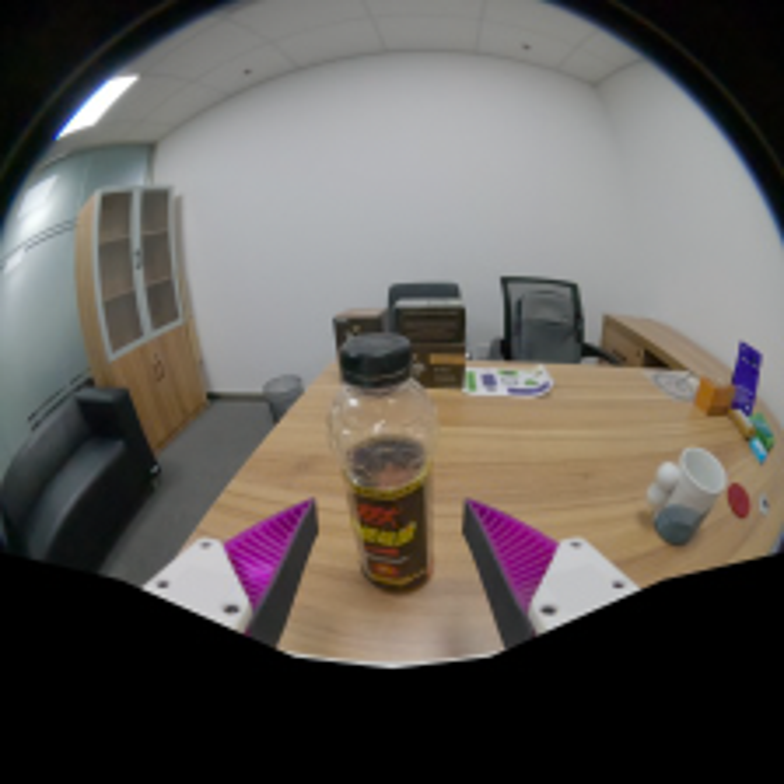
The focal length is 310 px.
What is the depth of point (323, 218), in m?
1.586
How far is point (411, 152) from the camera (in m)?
1.346
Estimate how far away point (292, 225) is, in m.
1.621
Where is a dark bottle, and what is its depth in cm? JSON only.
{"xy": [383, 425], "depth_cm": 17.1}
